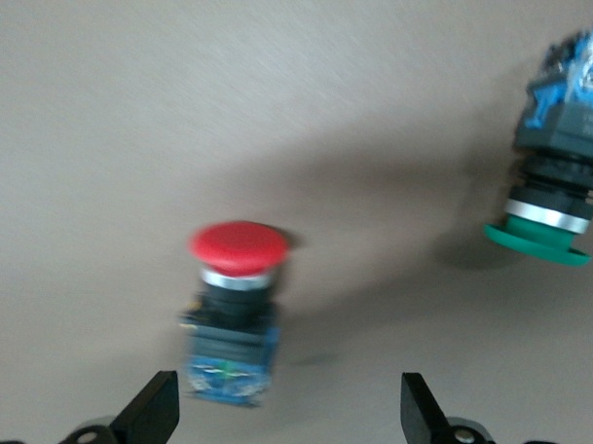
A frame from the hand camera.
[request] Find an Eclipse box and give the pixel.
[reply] Not in view.
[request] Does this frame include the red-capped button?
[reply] Yes.
